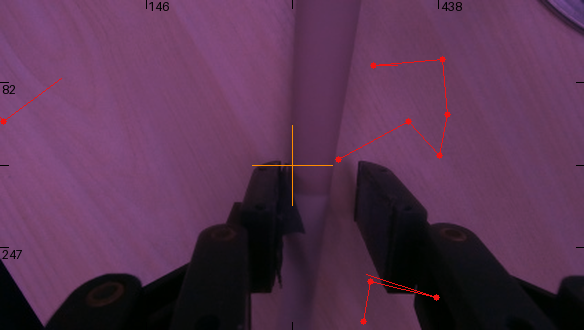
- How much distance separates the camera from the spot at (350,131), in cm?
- Around 11.3cm.
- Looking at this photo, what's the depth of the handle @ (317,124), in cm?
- Around 9.8cm.
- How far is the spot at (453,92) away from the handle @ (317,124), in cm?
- Around 5.6cm.
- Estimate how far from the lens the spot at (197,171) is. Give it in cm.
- Around 11.5cm.
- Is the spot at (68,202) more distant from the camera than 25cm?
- Nope.
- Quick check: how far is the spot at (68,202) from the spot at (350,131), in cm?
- Around 11.3cm.
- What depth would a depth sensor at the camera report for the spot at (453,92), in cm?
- Around 11.1cm.
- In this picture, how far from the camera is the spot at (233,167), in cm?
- Around 11.4cm.
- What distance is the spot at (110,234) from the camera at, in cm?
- Around 11.7cm.
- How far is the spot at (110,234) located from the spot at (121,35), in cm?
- Around 7.7cm.
